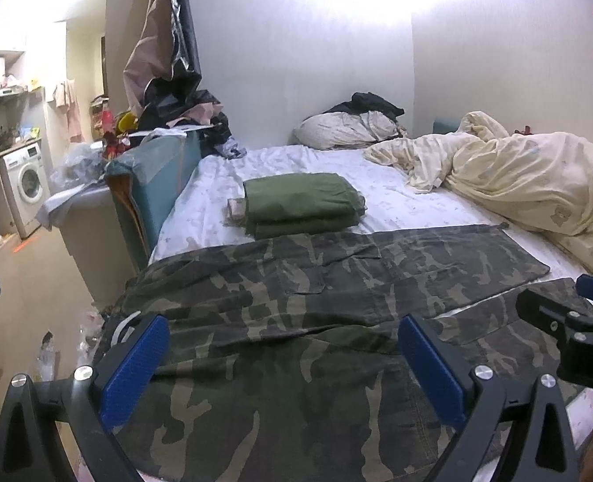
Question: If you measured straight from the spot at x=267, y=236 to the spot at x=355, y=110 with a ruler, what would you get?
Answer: 52.4 inches

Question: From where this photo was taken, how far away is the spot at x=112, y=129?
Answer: 38.6 inches

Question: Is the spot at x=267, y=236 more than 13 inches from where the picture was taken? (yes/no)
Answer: yes

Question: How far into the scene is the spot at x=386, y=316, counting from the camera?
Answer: 15.4 inches

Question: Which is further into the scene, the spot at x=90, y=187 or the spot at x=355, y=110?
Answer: the spot at x=355, y=110

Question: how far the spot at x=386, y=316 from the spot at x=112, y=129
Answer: 52.0 inches

